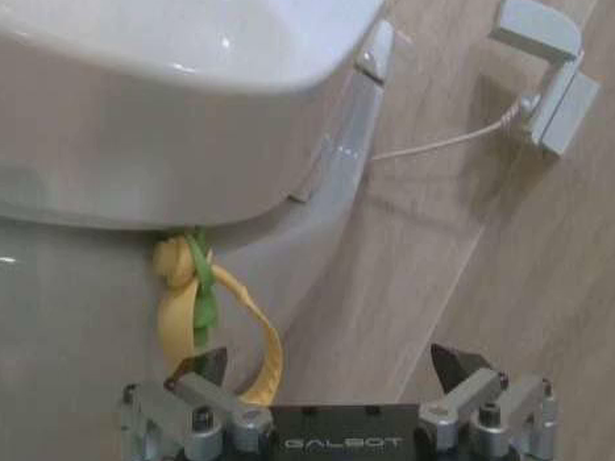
(1) Say which is more distant from the camera: point x=137, y=23 or point x=327, y=318.
Solution: Point x=327, y=318 is the more distant one.
(2) Need depth of point x=83, y=362 from the camera. Report lengths in cm.
Solution: 17.0 cm, roughly.
(3) How far away from the viewer does point x=281, y=223 sit in cm?
Solution: Close to 33.7 cm.
(4) What's the distance from my viewpoint to point x=202, y=70 in cm?
Solution: Estimated at 18.4 cm.
